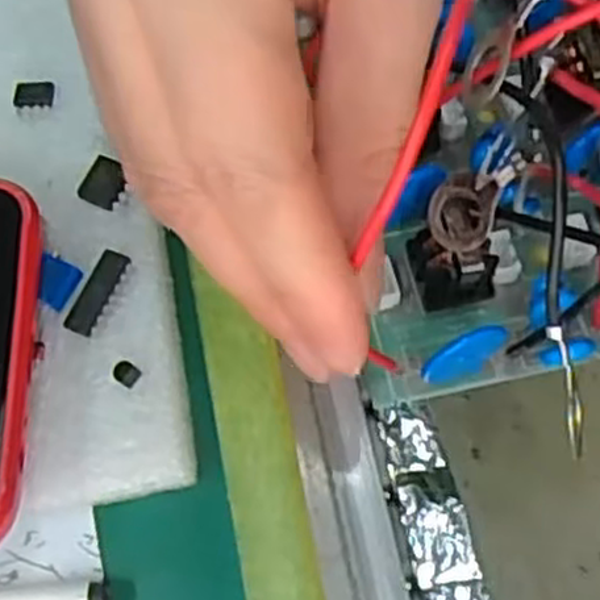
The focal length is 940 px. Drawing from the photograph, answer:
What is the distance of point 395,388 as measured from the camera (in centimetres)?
21.2

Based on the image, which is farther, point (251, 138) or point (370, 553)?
point (370, 553)

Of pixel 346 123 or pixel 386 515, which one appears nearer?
pixel 346 123

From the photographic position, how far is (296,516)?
0.609 ft

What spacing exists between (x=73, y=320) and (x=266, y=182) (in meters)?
0.07

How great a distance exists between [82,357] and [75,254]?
0.079 feet

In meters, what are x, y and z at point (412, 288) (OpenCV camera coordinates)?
(0.026, -0.003, 0.217)

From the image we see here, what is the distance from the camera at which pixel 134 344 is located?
0.19 m

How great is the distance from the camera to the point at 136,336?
19.4cm

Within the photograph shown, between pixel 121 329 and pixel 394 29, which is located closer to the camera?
pixel 394 29

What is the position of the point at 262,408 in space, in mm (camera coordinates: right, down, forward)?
(-8, 22, 193)

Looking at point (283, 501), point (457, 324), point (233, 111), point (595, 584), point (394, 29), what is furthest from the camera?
point (595, 584)

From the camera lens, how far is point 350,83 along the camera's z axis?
0.15 meters

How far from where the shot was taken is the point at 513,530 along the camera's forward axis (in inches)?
11.87

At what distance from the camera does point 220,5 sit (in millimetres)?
127

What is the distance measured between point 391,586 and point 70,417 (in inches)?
2.87

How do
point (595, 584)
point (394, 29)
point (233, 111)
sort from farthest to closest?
1. point (595, 584)
2. point (394, 29)
3. point (233, 111)

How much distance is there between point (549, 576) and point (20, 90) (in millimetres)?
211

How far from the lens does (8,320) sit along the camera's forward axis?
0.621ft

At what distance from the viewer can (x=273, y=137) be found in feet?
0.44

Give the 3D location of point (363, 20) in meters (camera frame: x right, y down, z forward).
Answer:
(0.010, -0.046, 0.151)

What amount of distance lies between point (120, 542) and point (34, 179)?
0.08 metres
